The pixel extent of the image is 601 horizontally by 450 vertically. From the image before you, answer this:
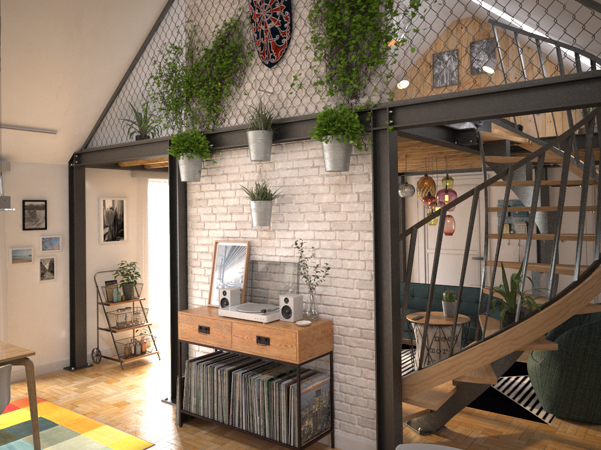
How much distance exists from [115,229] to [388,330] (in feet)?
13.8

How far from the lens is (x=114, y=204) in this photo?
657cm

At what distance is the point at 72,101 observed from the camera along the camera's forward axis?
5423 millimetres

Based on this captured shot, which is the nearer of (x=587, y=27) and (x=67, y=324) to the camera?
(x=587, y=27)

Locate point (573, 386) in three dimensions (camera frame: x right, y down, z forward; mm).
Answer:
(2214, 1492, 4223)

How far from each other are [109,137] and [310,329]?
12.3 ft

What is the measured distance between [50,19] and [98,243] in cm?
282

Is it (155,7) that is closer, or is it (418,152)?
(155,7)

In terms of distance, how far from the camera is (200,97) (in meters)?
4.67

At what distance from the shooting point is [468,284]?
319 inches

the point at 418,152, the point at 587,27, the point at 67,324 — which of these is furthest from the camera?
the point at 67,324

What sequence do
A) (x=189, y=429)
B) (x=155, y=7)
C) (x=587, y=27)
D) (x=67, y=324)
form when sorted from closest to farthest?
(x=587, y=27) < (x=189, y=429) < (x=155, y=7) < (x=67, y=324)

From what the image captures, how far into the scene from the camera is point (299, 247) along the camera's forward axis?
3962mm

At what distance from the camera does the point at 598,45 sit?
13.4 feet

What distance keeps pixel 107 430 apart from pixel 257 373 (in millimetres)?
1398

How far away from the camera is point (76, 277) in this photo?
5.99 metres

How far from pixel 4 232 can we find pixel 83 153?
3.89 feet

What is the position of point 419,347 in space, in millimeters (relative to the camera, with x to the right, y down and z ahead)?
(1253, 1516, 5457)

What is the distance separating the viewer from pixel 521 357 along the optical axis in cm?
619

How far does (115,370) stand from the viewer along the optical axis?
592 centimetres

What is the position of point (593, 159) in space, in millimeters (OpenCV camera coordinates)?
(2566, -380, 4560)

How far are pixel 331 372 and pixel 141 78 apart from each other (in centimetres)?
350
